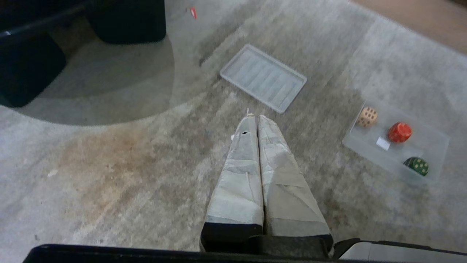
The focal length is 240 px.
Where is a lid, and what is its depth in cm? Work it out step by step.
Position in the image: (263, 78)
Opposite edges: (232, 58), (295, 97)
Apparent size = √((295 − 232)² + (97 − 58)²) = 74 px
Actual size ≈ 27.8 cm
Depth = focal length × actual size / apparent size = 240 × 27.8 / 74 = 90.2 cm
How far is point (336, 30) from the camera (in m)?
0.997
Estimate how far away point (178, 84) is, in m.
0.837
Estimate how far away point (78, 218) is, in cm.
64.0
